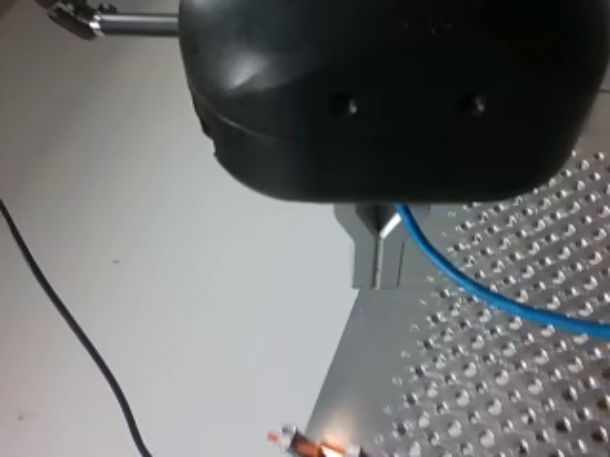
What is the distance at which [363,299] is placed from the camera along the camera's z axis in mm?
422

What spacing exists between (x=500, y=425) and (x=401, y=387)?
0.215ft

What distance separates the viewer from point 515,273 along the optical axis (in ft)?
1.30

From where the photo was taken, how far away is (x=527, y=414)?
347 mm

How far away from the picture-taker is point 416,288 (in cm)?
41.4

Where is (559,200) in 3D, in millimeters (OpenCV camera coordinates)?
(187, -20, 420)

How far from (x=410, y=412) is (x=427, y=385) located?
2.1 centimetres

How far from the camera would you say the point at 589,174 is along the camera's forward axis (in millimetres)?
425

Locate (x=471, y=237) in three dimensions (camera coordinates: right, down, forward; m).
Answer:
(0.124, 0.006, 0.425)

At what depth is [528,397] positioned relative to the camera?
349 millimetres

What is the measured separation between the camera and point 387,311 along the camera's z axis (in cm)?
41.1

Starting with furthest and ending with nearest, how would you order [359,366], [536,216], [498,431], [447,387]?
[536,216]
[359,366]
[447,387]
[498,431]

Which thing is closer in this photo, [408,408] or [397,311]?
[408,408]

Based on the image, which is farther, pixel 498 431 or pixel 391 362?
pixel 391 362

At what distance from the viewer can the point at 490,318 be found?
1.259ft

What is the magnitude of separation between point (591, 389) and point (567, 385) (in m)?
0.01

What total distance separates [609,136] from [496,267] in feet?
0.46
